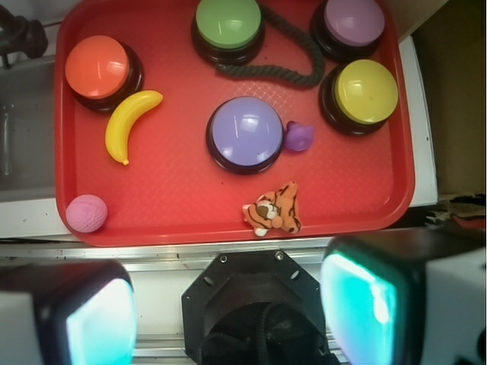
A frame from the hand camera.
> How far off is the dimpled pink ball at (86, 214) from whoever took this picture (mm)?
259 mm
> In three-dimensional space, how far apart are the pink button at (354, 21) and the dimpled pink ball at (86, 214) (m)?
0.368 m
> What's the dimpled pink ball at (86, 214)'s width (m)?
0.043 m
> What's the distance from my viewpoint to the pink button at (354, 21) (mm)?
274 mm
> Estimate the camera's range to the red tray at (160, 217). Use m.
0.291 m
